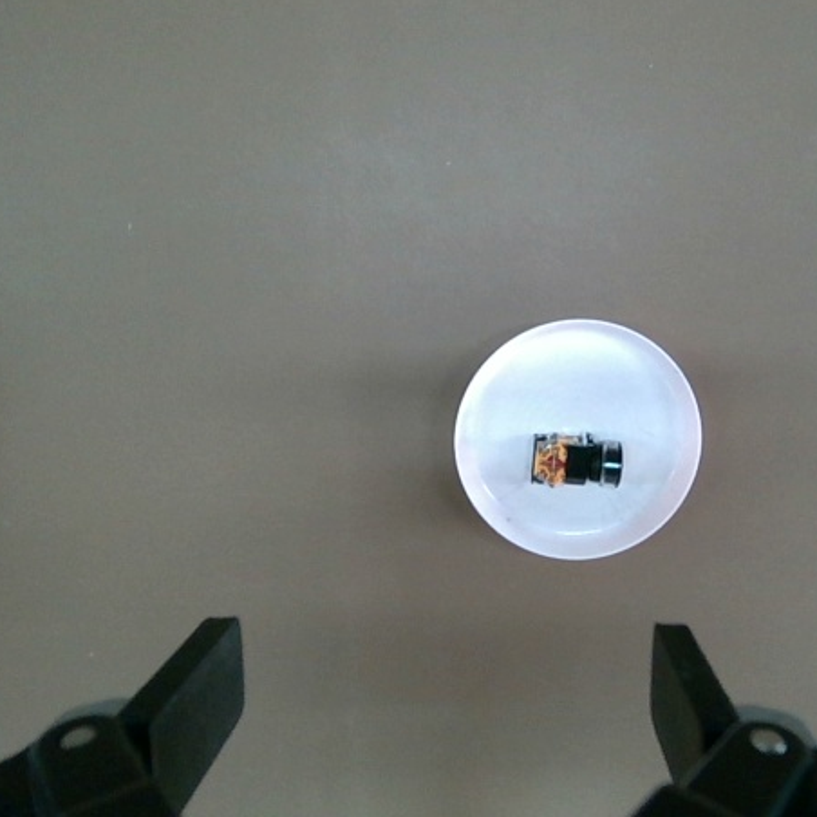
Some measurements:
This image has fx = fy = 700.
Input: From the tips of the fingers, how far is it to the orange switch at (575, 461) (millimetres)? Digits only.
Output: 357
